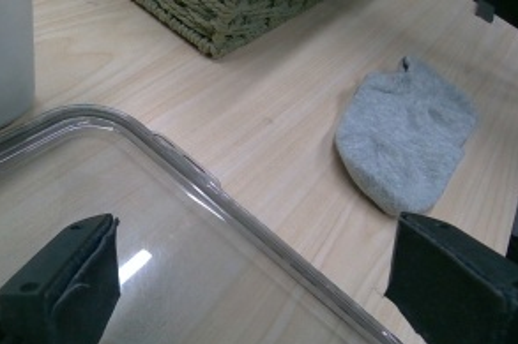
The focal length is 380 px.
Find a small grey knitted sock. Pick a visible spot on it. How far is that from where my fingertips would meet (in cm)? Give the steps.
Where the fingertips would meet: pixel (251, 237), depth: about 11.4 cm
Small grey knitted sock: pixel (405, 127), depth: about 24.4 cm
Ahead = object depth - fingertip depth = 24.4 - 11.4 = 13.0 cm
Right of the fingertips: about 11.0 cm
Down from the fingertips: about -6.1 cm
Total distance = sqrt(ahead^2 + right^2 + down^2) = sqrt(13.0^2 + 11.0^2 + (-6.1)^2) = 18.1 cm
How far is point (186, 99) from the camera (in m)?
0.206
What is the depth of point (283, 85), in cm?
23.9
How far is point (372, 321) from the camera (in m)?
0.161
